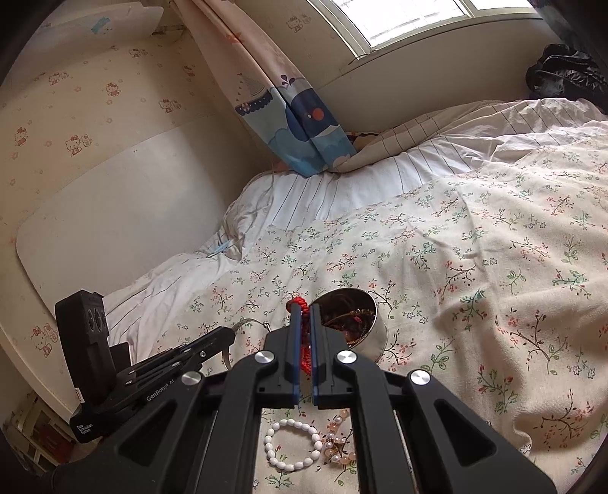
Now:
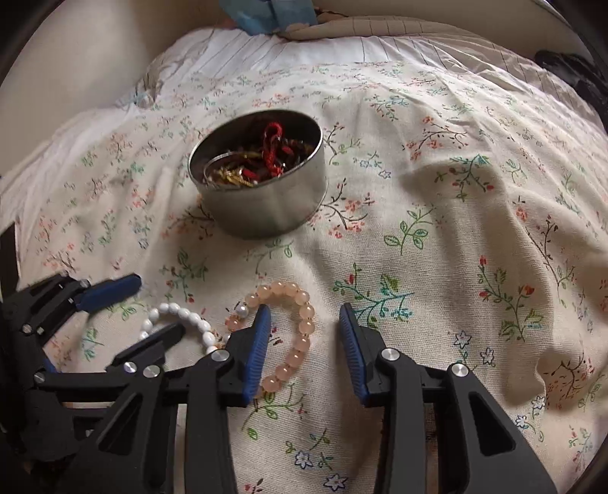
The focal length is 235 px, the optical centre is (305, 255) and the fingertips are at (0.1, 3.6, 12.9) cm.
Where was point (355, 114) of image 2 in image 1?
[400, 269]
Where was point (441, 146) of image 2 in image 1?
[456, 288]
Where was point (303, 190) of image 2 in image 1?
[370, 347]
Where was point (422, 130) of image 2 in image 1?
[445, 275]
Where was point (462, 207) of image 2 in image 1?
[468, 335]
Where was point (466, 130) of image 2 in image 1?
[475, 262]
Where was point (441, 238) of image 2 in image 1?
[457, 359]
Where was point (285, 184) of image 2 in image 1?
[360, 347]
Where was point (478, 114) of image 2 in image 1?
[486, 237]
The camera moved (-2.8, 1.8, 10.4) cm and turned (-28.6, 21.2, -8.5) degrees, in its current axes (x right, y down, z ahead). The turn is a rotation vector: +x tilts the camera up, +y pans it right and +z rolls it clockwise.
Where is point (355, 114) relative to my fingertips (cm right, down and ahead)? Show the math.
In image 1: (400, 269)
Lens distortion: too large to triangulate
Depth by eye ≈ 20.3 cm
Right of the camera ≈ 5.0 cm
Down from the camera ≈ -14.3 cm
From the fingertips = (right, down, depth) - fingertips = (5.0, -14.3, 20.3) - (0.1, 3.6, 12.9) = (4.9, -17.9, 7.4) cm
Would the fingertips close on that exact spot? no
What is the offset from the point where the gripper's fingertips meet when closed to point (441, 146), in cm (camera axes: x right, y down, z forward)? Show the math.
In image 1: (456, 288)
Lens distortion: significant, but it mostly cancels in the depth
With the camera's turn undone = (456, 288) rotated by (28.6, -21.2, 8.5) degrees = (358, 184)
Disparity in x = 358 - 441 = -83 px
Pixels from centre = 358 - 305 = 53 px
Depth = (focal length · move right - pixels from centre · move ahead) / disparity = (235 · (-2.8) - 53 · 10.4) / (-83) = (-658 - 551.2) / (-83) = -1209.2 / (-83) = 14.6 cm
Right of the camera ≈ 10.6 cm
Down from the camera ≈ -8.5 cm
From the fingertips = (right, down, depth) - fingertips = (10.6, -8.5, 14.6) - (0.1, 3.6, 12.9) = (10.5, -12.1, 1.7) cm
Would the fingertips close on that exact spot? no
